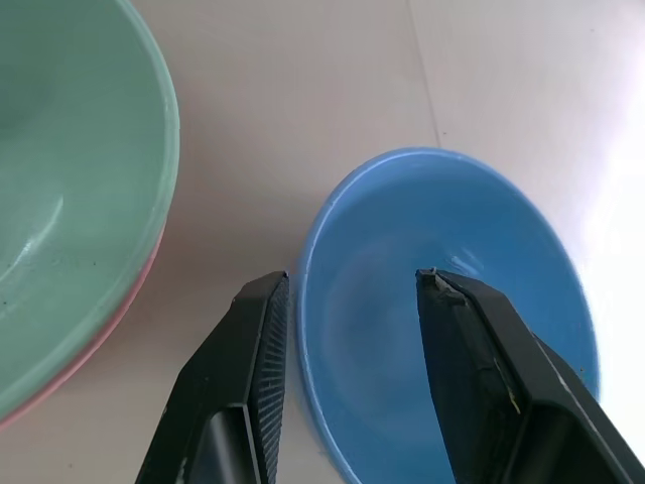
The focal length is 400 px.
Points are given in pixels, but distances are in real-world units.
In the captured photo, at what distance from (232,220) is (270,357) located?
3.84 inches

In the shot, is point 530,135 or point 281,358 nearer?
point 281,358

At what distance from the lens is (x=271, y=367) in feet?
0.234

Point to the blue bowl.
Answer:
(379, 329)

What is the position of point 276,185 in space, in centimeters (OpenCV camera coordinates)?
(-1.9, -2.5, 17.9)

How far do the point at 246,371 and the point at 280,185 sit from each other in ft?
0.413

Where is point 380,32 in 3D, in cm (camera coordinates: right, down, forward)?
(3.8, -12.9, 24.4)

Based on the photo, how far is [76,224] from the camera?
0.412 ft

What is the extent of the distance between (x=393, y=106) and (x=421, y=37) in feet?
0.225

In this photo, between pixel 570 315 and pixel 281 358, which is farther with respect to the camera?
pixel 570 315

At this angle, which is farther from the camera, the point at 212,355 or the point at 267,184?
the point at 267,184

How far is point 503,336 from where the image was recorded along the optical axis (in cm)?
6.5

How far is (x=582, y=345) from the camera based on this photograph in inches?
5.65

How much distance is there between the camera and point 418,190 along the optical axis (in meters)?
0.149

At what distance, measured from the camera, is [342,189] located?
117 mm

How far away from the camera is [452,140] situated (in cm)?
24.7

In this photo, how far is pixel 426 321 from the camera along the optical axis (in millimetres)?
90
